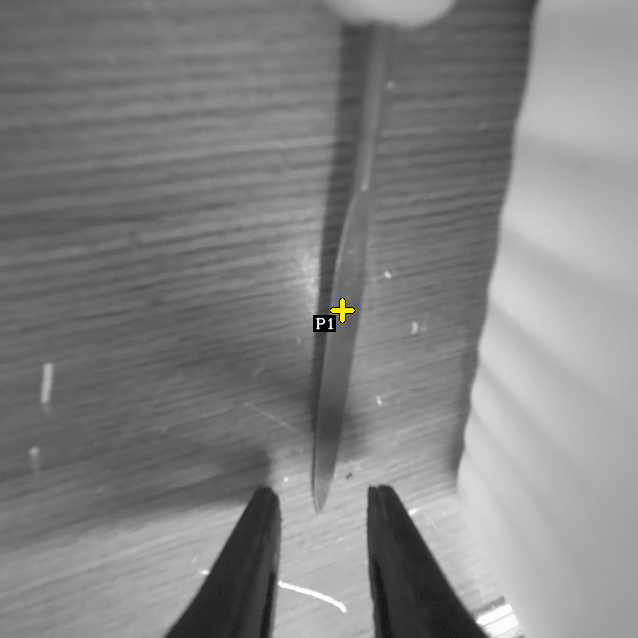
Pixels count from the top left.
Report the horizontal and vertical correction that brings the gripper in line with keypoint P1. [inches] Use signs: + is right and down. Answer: [0.2, -2.1]
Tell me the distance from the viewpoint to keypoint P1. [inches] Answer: 3.0
